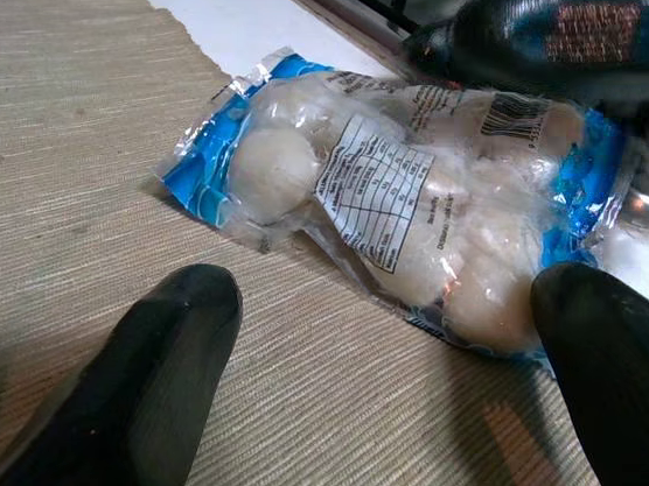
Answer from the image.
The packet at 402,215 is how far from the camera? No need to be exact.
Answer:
The camera is separated from the packet at 402,215 by 4 in.
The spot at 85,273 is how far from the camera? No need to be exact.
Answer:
The camera is separated from the spot at 85,273 by 5 in.
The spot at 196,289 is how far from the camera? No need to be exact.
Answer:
The camera is separated from the spot at 196,289 by 3 in.
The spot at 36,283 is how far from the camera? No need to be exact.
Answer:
The camera is separated from the spot at 36,283 by 4 in.
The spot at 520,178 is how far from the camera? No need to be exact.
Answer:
The camera is separated from the spot at 520,178 by 5 in.
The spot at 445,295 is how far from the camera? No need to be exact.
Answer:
The camera is separated from the spot at 445,295 by 4 in.
